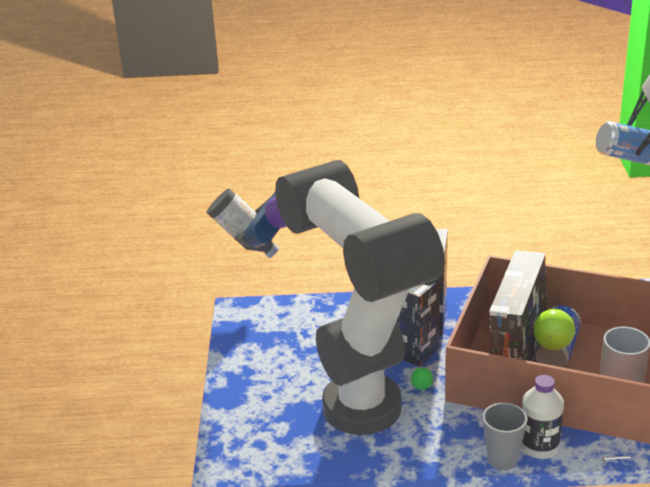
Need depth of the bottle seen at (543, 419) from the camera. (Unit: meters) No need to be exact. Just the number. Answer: 1.7
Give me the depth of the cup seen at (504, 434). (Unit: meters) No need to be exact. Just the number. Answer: 1.7
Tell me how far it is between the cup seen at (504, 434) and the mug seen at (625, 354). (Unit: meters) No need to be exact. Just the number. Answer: 0.3
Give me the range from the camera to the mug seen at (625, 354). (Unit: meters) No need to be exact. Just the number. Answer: 1.8
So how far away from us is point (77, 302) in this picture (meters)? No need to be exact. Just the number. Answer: 3.6
